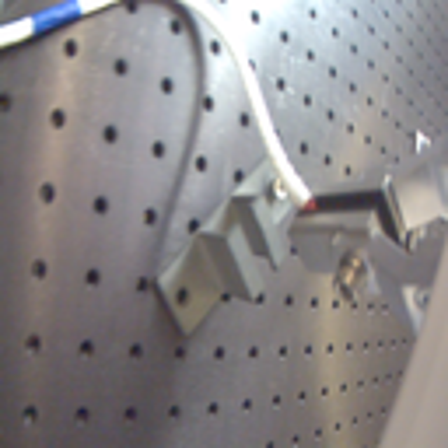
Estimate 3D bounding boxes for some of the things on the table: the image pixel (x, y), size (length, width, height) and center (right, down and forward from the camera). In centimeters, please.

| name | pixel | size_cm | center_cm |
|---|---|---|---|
| gray metal bracket | [222, 257] | [8.8, 3.7, 2.9] | [1.0, 0.9, 18.9] |

